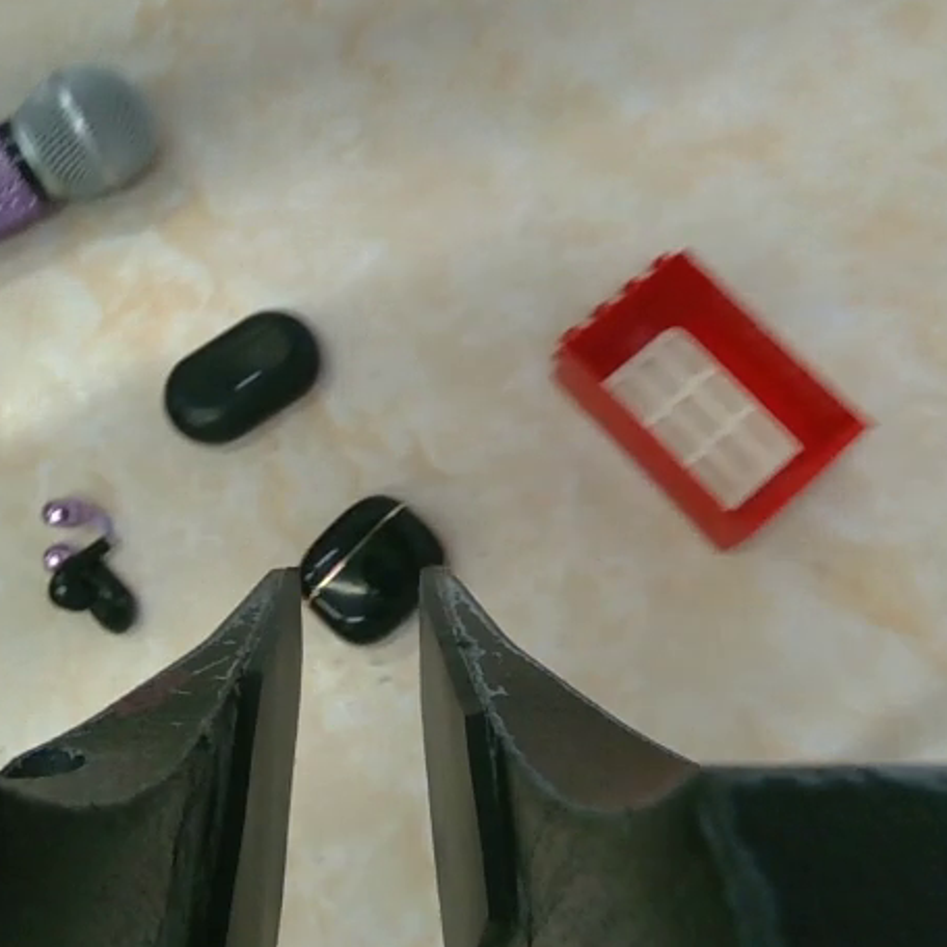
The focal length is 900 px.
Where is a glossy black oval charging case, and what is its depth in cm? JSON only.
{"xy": [246, 374], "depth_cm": 34.9}
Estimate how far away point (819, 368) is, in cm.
36.7
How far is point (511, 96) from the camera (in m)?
0.41
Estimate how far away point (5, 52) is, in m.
0.42
